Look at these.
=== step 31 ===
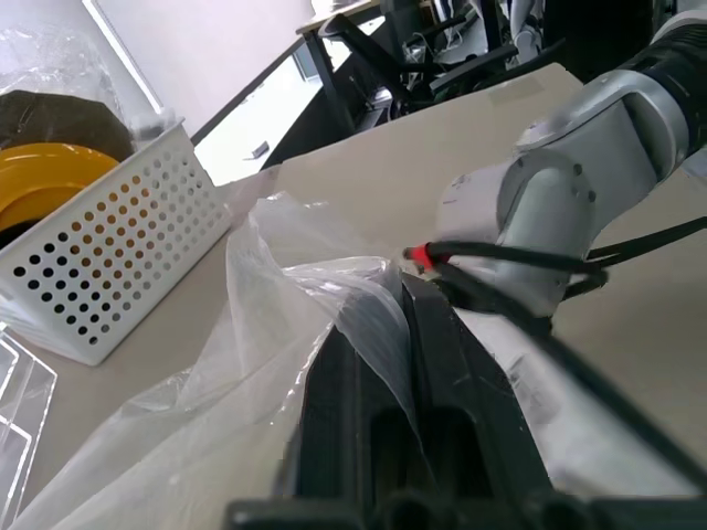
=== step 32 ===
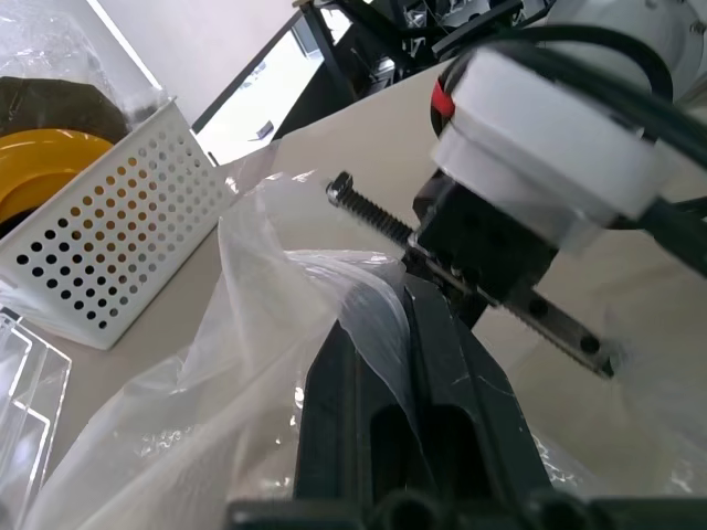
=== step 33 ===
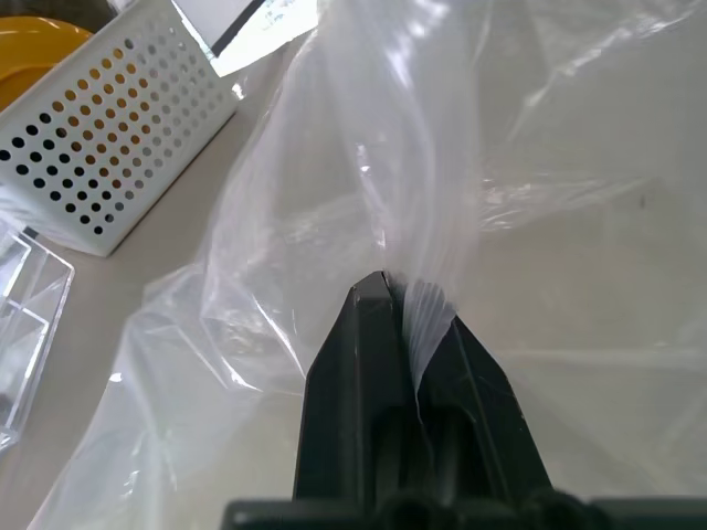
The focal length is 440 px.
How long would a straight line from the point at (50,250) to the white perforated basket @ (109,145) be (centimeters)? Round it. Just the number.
13

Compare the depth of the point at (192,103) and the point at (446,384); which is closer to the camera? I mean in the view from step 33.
point at (446,384)

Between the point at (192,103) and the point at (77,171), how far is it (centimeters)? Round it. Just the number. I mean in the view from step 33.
14

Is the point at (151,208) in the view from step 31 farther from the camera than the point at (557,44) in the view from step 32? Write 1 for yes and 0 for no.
1

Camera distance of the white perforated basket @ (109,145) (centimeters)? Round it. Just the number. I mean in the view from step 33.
43

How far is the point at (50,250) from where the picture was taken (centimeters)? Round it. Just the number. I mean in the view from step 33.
45

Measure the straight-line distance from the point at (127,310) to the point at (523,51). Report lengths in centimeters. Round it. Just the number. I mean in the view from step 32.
46

